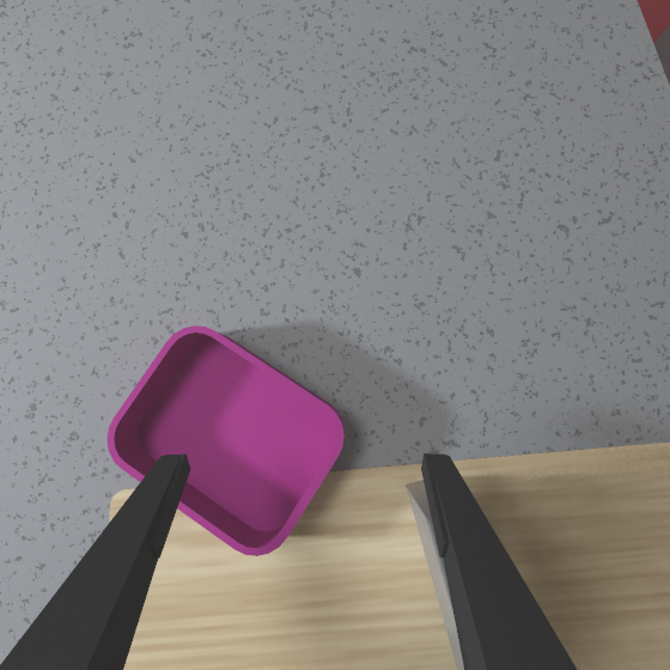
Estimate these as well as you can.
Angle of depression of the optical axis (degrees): 82
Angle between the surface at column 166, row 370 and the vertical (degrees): 1
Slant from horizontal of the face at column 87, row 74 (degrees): 0
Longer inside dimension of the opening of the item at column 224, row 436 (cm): 8.9
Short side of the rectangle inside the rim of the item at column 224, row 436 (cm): 6.8
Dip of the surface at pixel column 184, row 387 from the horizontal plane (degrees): 0
